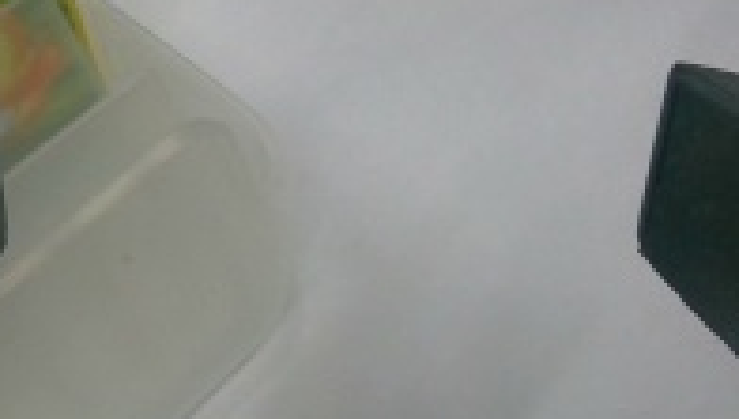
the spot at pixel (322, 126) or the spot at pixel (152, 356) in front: spot at pixel (152, 356)
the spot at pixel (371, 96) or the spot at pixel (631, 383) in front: spot at pixel (631, 383)
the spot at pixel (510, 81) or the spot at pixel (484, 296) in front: spot at pixel (484, 296)
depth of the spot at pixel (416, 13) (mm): 258
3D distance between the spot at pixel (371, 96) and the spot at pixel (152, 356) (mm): 105
